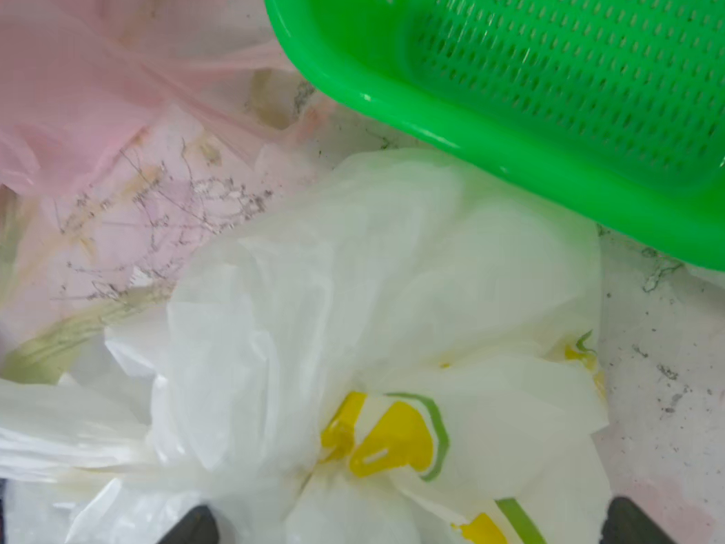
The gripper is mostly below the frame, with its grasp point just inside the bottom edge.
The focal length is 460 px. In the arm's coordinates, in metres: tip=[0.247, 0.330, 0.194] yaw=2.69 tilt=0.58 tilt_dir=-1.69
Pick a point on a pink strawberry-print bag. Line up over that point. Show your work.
Pink strawberry-print bag: pixel (34, 68)
Spot straight below the gripper: (470, 383)
Offset right in the image ≈ -0.228 m
Offset up in the image ≈ 0.158 m
Image right, in the arm's axes = (cos(yaw), sin(yaw)) = (cos(2.69), sin(2.69)) = (-0.900, 0.436)
Image up, in the arm's axes = (-sin(yaw), cos(yaw)) = (-0.436, -0.900)
Move = offset right × image right + offset up × image up = -0.228 × (-0.900, 0.436) + 0.158 × (-0.436, -0.900) = (0.136, -0.242) m
New position = tip + move = (0.247, 0.330) + (0.136, -0.242) = (0.383, 0.088) m
Length of the move = √(0.136² + (-0.242)²) = 0.278 m
Lined up already (within 0.02 m)? 0.278 ≥ 0.02, so no
